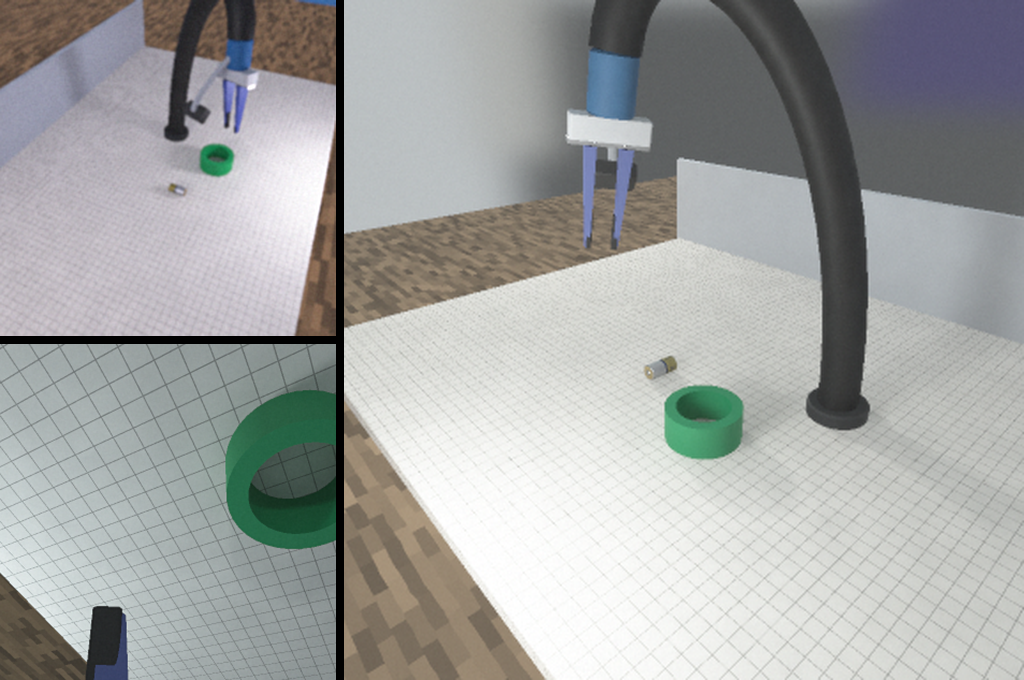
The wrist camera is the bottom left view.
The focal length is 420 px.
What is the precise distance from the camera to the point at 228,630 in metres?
0.478

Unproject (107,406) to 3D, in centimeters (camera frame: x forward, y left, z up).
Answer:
(33.2, 4.8, 8.1)

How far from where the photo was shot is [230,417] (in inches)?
13.01

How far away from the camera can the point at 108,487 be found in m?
0.376

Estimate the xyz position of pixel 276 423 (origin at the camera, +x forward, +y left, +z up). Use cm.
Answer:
(28.7, -7.0, 5.6)

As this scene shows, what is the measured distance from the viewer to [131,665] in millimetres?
540

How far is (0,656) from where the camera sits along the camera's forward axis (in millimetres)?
2000

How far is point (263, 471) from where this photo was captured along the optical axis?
35.5 cm

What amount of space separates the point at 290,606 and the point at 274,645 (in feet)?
0.228

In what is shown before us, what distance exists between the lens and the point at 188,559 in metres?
0.418

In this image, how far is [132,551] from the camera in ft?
1.373

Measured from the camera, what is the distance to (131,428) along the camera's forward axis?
341mm

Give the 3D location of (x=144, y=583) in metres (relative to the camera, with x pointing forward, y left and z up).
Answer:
(0.445, 0.025, -0.078)
